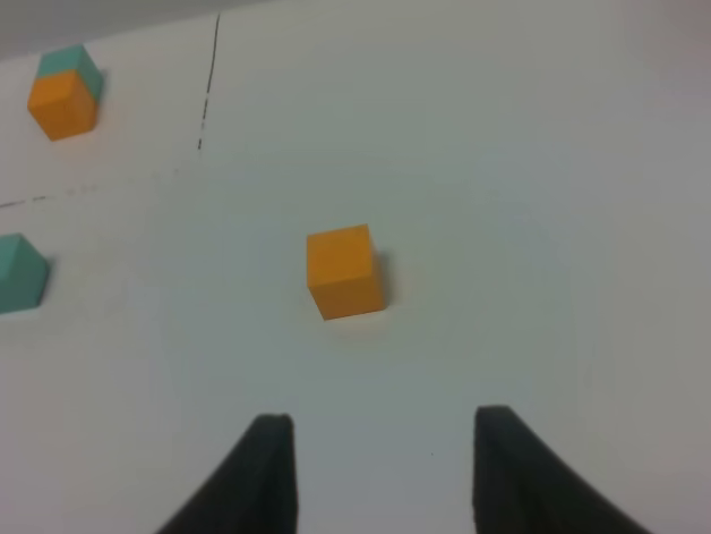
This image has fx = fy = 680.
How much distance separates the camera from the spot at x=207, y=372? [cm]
around 43.4 cm
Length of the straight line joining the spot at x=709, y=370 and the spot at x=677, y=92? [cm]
around 22.1 cm
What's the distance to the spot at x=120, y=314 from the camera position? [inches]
around 18.9 in
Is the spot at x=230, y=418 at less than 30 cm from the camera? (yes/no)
no
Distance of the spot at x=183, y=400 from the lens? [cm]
around 42.5 cm
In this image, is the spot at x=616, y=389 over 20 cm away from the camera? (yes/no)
yes
